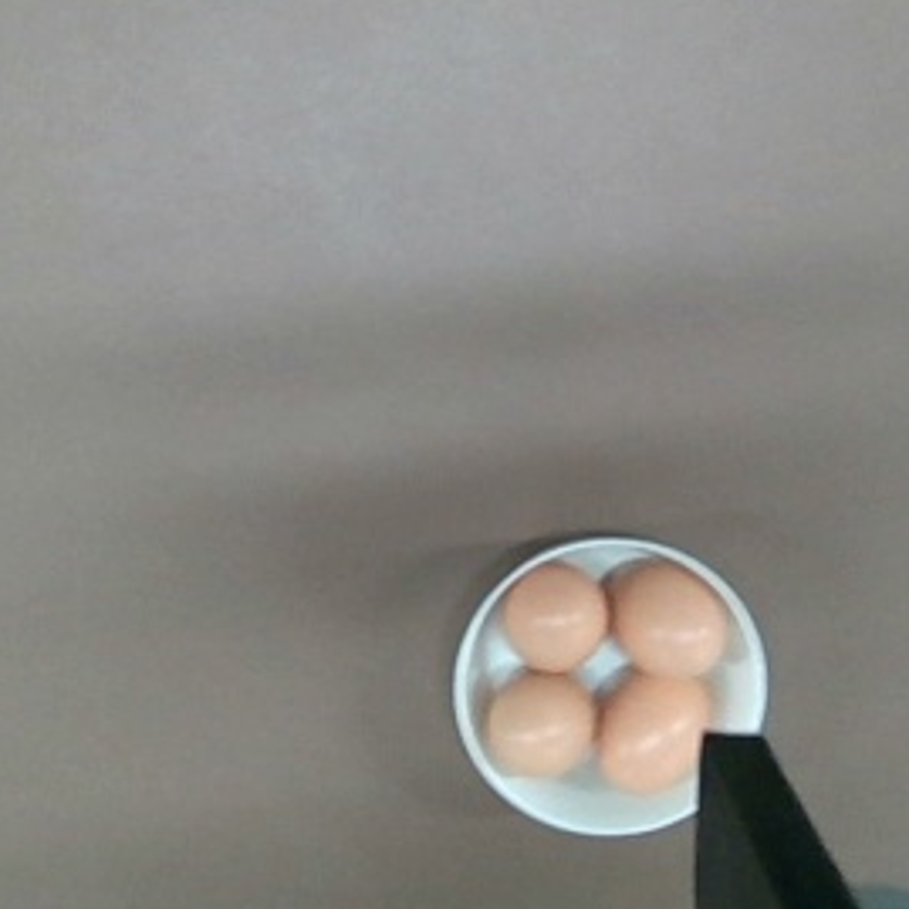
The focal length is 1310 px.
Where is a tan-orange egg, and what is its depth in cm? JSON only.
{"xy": [653, 718], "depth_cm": 50.7}
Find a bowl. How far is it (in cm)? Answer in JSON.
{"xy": [579, 802], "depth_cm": 52.0}
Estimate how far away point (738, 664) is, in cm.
51.9
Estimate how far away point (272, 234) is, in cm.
54.5
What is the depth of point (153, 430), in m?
0.552
